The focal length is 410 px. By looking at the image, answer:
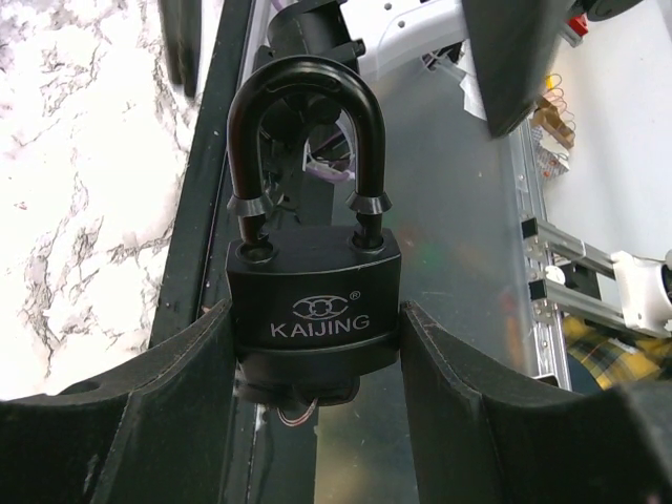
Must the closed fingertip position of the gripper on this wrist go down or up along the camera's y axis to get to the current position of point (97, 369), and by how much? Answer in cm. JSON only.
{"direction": "down", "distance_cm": 6.4}

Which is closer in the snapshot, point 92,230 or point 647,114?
point 92,230

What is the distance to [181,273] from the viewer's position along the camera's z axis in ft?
1.176

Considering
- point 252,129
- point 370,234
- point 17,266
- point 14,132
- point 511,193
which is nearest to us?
point 252,129

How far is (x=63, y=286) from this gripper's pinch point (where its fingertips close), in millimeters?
252

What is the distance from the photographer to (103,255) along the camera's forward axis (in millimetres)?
325

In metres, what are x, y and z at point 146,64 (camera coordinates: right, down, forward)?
(-0.186, -0.186, 0.395)

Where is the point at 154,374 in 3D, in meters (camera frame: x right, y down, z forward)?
(-0.037, 0.023, 0.082)

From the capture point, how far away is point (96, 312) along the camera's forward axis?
311 mm

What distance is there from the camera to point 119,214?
0.341 metres

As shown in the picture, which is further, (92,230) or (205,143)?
(205,143)

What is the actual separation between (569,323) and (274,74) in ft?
2.849

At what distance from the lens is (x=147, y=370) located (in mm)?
84

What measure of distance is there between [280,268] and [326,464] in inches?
12.67

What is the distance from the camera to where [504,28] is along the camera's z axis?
9.2 centimetres

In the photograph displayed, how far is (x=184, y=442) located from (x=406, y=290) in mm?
433

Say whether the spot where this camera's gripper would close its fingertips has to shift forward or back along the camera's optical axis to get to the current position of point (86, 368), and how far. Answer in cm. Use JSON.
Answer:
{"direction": "forward", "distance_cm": 14.8}

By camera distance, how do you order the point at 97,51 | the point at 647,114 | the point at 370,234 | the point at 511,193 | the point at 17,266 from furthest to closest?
the point at 647,114 → the point at 511,193 → the point at 97,51 → the point at 17,266 → the point at 370,234

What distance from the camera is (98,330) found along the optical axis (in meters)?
0.309

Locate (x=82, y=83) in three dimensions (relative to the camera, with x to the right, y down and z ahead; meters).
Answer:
(-0.223, -0.151, 0.354)

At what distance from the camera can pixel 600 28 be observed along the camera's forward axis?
2.393 m

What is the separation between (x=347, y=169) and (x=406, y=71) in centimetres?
24.9

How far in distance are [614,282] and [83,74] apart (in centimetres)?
93.6

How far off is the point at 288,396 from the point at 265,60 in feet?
1.428

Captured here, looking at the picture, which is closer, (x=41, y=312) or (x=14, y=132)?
(x=41, y=312)

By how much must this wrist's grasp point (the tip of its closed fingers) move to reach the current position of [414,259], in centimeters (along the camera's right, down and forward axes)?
(10.3, -1.5, 37.8)

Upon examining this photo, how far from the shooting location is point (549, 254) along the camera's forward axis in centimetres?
71.1
